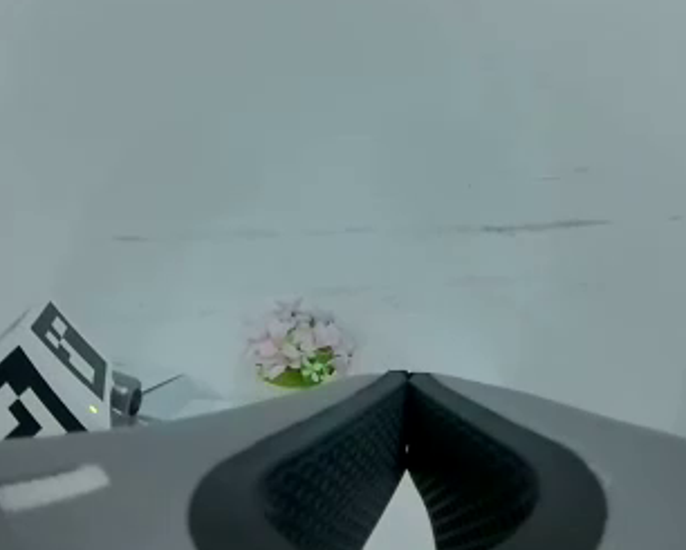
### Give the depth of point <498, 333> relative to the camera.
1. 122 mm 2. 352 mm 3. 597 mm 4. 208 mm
3.

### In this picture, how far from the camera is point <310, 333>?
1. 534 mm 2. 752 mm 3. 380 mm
1.

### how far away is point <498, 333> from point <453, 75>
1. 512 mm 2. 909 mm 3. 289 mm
1.

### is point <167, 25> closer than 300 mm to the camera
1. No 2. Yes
1.

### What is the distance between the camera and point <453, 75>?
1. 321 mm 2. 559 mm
2.

